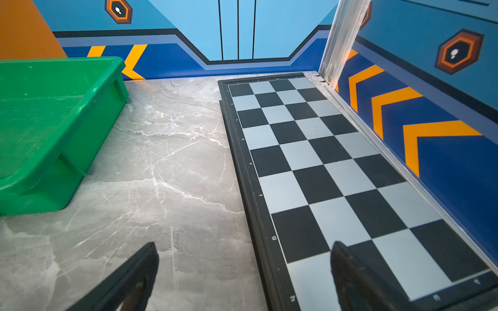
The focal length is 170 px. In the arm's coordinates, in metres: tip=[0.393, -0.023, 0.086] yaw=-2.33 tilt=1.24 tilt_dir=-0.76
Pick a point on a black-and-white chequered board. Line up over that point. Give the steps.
Black-and-white chequered board: pixel (310, 161)
Spot straight below the gripper: (244, 282)
Offset right in the image ≈ 0.070 m
Offset up in the image ≈ 0.094 m
Image right, in the arm's axes = (cos(yaw), sin(yaw)) = (cos(-2.33), sin(-2.33)) = (-0.688, -0.725)
Image up, in the arm's axes = (-sin(yaw), cos(yaw)) = (0.725, -0.688)
Move = offset right · image right + offset up · image up = 0.070 · (-0.688, -0.725) + 0.094 · (0.725, -0.688) = (0.020, -0.115) m
Goal = tip + move = (0.393, -0.023) + (0.020, -0.115) = (0.413, -0.138) m
Length of the move = √(0.020² + (-0.115)²) = 0.117 m
Already lined up (within 0.02 m)? 0.117 ≥ 0.02, so no
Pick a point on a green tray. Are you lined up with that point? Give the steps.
Green tray: pixel (48, 121)
Spot straight below the gripper: (244, 282)
Offset right in the image ≈ -0.319 m
Offset up in the image ≈ 0.199 m
Image right, in the arm's axes = (cos(yaw), sin(yaw)) = (cos(-2.33), sin(-2.33)) = (-0.688, -0.725)
Image up, in the arm's axes = (-sin(yaw), cos(yaw)) = (0.725, -0.688)
Move = offset right · image right + offset up · image up = -0.319 · (-0.688, -0.725) + 0.199 · (0.725, -0.688) = (0.364, 0.094) m
Goal = tip + move = (0.393, -0.023) + (0.364, 0.094) = (0.757, 0.071) m
Length of the move = √(0.364² + 0.094²) = 0.376 m
Lined up (within 0.02 m)? 0.376 ≥ 0.02, so no
